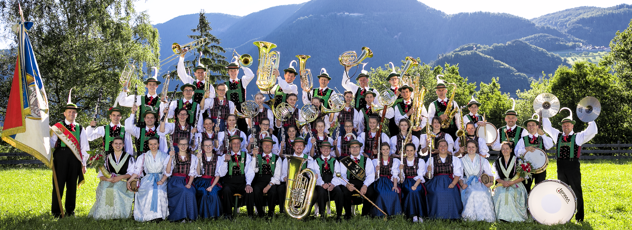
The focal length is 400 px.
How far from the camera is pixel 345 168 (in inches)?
282

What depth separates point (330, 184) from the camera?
22.8 feet

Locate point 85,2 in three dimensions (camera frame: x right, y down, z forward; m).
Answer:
(-11.67, -5.73, 20.17)

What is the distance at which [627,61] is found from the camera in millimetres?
24219

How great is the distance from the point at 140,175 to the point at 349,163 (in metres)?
3.64

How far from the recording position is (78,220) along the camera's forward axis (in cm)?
648

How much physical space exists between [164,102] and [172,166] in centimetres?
174

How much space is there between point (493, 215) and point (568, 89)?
70.1 ft

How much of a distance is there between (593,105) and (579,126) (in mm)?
19670

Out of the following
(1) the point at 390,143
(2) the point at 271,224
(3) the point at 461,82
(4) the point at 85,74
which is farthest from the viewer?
(3) the point at 461,82

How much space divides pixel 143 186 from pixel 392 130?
16.7 feet

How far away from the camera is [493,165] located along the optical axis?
24.0ft

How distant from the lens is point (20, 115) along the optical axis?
6.46m

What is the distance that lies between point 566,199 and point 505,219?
952 mm

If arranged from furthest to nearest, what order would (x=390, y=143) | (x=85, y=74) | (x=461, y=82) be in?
(x=461, y=82)
(x=85, y=74)
(x=390, y=143)

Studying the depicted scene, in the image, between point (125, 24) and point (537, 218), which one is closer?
point (537, 218)

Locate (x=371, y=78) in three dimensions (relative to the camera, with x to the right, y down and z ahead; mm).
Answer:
(5769, -3761, 41156)

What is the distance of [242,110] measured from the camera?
8.05 m

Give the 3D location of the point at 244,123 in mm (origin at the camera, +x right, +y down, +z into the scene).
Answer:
(-1550, 175, 8656)

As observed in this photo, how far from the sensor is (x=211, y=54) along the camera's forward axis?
2816 centimetres

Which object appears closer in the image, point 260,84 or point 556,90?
point 260,84

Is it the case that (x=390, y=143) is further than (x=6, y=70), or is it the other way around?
(x=6, y=70)

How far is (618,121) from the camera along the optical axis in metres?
23.0
